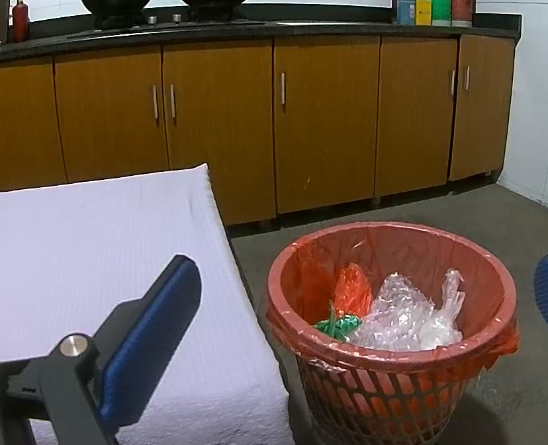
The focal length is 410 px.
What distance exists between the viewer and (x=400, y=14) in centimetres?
163.8

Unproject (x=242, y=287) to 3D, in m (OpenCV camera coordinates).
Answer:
(-0.034, 0.069, 0.424)

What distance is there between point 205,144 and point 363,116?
575 mm

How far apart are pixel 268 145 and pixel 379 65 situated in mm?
495

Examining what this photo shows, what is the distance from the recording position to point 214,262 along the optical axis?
0.47 m

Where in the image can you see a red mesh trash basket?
[392,377]

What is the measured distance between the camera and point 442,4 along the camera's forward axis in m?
1.59

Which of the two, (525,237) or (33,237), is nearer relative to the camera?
(33,237)

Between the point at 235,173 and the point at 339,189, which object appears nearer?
the point at 235,173

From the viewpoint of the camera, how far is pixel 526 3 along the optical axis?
1312 millimetres

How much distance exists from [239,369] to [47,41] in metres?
1.29

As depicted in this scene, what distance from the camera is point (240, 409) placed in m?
0.30

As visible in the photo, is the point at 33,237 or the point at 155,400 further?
the point at 33,237

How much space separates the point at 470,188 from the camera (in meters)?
1.73

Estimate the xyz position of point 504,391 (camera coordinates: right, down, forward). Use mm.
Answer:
(474, 402, 744)

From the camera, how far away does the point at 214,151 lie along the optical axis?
4.386ft

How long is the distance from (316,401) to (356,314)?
12.1cm

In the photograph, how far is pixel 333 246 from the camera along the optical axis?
0.53 meters
